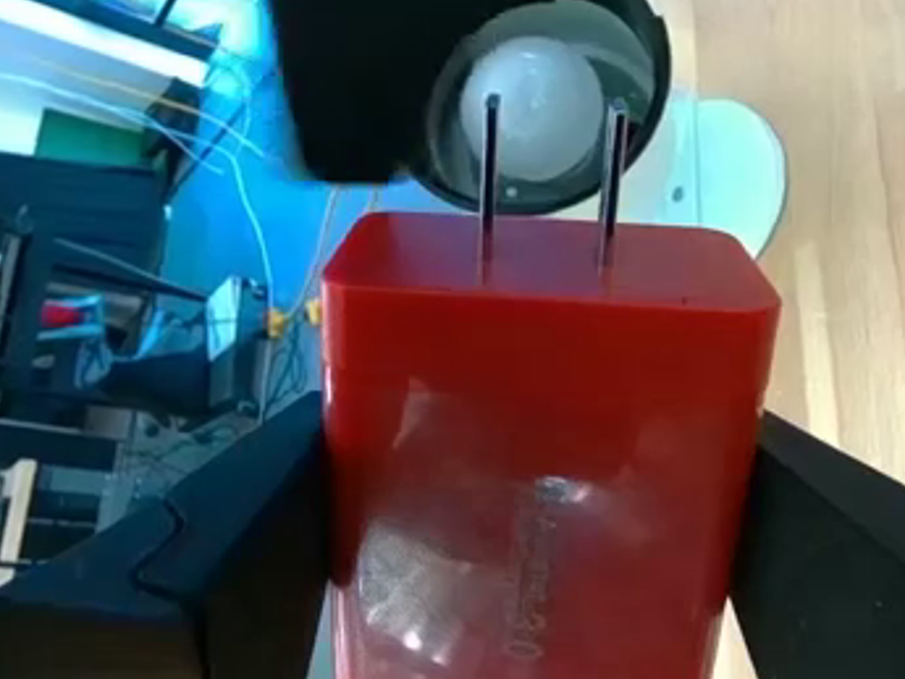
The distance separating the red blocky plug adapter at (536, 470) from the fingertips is 20 mm.
